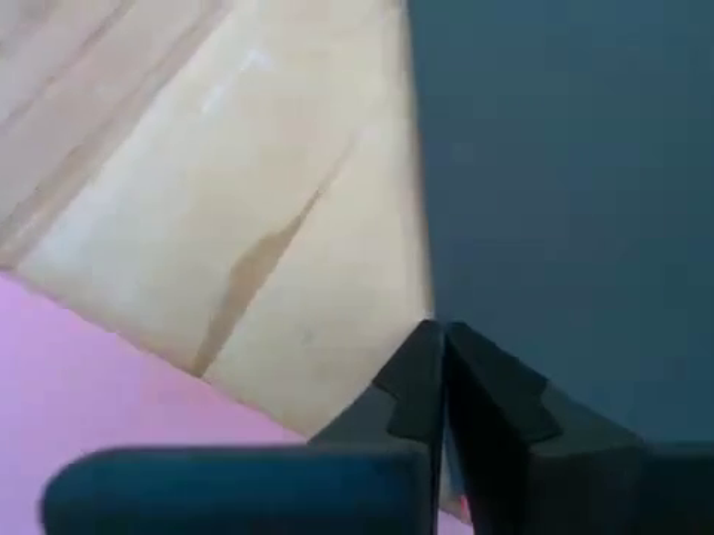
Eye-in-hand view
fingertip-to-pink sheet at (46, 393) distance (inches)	3.2
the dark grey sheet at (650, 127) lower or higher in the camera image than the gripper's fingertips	higher
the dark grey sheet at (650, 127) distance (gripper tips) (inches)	3.4
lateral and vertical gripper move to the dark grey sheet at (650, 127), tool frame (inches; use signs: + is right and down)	(2.3, -1.8)
